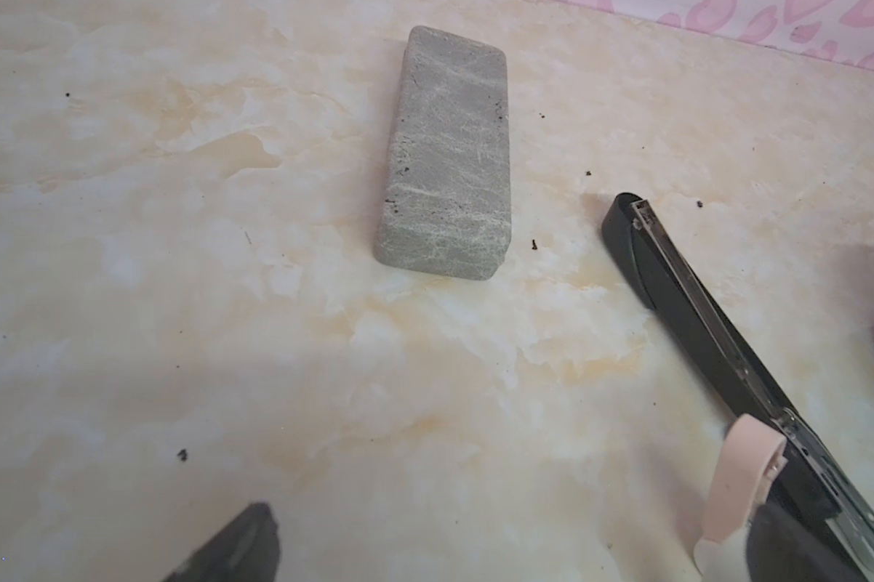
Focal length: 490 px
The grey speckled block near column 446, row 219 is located 0.161 meters from the end effector's fingertips.
